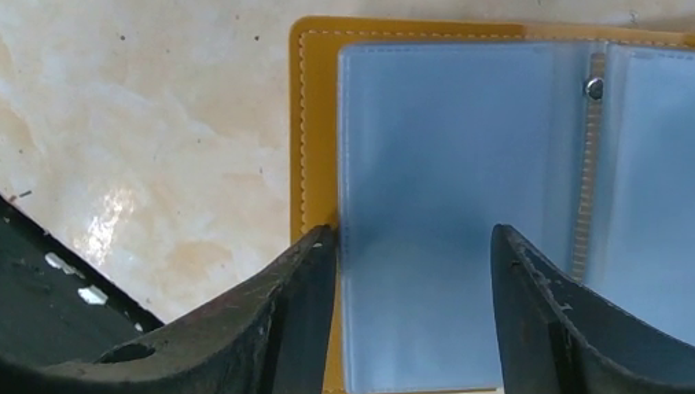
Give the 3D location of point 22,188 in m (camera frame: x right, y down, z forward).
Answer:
(-0.113, -0.003, 0.224)

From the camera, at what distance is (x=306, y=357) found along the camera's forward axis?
0.362ft

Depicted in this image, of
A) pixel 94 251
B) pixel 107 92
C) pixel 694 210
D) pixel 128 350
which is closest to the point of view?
pixel 128 350

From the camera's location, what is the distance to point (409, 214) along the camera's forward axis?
0.153m

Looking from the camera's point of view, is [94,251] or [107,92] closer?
[107,92]

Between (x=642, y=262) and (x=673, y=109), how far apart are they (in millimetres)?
40

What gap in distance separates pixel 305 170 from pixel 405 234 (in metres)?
0.031

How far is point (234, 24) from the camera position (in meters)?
0.180

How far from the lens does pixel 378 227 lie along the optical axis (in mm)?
155

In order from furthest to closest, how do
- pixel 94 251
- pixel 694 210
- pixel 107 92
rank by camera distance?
pixel 94 251 → pixel 107 92 → pixel 694 210

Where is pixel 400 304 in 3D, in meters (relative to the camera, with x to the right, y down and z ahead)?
(0.014, 0.028, 0.159)

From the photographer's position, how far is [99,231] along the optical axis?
0.219 meters

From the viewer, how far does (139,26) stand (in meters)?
0.190

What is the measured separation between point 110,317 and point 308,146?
116mm

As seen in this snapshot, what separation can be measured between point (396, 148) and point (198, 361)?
3.44 inches

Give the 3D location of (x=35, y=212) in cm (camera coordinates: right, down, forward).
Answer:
(-10.9, 0.5, 22.6)

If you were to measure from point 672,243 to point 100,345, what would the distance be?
196mm

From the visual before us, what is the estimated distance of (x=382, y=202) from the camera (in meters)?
0.153

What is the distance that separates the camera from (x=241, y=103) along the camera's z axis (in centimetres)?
18.7

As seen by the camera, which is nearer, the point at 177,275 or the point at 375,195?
the point at 375,195

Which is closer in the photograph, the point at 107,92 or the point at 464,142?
the point at 464,142

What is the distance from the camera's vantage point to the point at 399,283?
0.518ft

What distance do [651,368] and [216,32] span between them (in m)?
0.156
